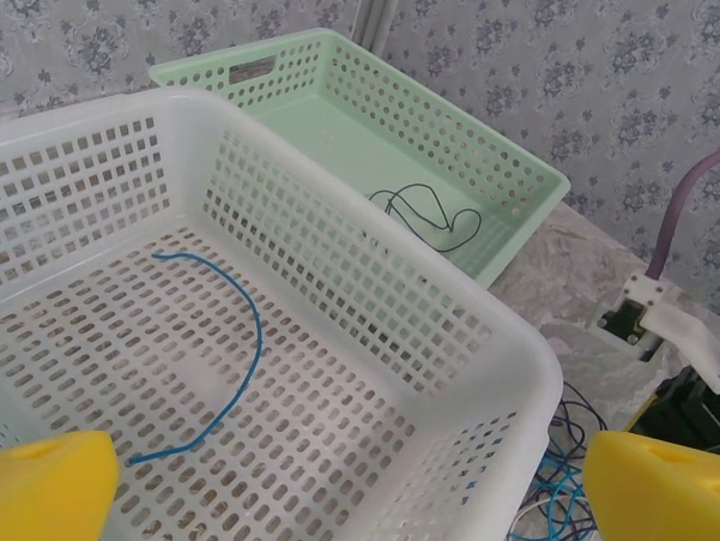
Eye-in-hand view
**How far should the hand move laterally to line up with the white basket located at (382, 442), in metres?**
0.024 m right to line up with the white basket located at (382, 442).

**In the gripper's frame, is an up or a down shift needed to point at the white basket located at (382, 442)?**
For pointing at the white basket located at (382, 442), the required vertical shift in the tool frame is down.

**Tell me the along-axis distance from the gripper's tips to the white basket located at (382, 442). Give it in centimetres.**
About 17.7 cm, forward only.

